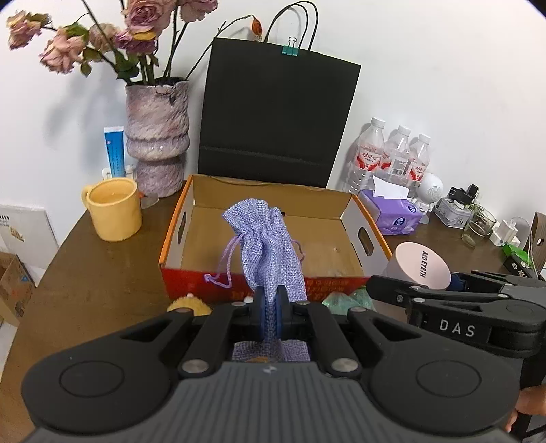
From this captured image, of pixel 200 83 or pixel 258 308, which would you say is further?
pixel 200 83

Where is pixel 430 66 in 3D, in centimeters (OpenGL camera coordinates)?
(38.6, 39.4, -43.1)

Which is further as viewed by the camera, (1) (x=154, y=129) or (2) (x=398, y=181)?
(2) (x=398, y=181)

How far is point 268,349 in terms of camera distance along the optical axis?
4.96 inches

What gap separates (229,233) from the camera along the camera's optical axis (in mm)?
452

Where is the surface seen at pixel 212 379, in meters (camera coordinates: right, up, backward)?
(-0.014, -0.036, -0.053)

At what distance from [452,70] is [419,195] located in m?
0.366

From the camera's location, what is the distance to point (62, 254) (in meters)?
0.332

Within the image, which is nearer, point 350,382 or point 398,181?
point 350,382

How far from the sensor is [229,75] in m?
0.362

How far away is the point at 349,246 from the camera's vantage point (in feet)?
1.578

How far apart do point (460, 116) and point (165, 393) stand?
2.605 ft

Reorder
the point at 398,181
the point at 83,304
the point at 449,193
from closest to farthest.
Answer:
the point at 83,304 < the point at 398,181 < the point at 449,193

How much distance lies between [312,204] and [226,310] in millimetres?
441

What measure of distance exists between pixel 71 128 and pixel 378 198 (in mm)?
781

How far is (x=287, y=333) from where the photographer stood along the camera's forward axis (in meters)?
0.097

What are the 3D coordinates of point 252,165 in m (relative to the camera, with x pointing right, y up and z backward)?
(-0.034, 0.118, -0.462)

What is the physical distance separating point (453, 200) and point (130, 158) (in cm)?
90.2

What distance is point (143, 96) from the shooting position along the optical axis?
1.165 feet

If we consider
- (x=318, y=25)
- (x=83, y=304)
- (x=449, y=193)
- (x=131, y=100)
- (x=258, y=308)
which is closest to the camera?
(x=258, y=308)

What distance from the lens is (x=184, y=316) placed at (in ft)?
0.281

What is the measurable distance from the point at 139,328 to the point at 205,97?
16.01 inches

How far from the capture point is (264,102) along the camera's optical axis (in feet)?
1.289
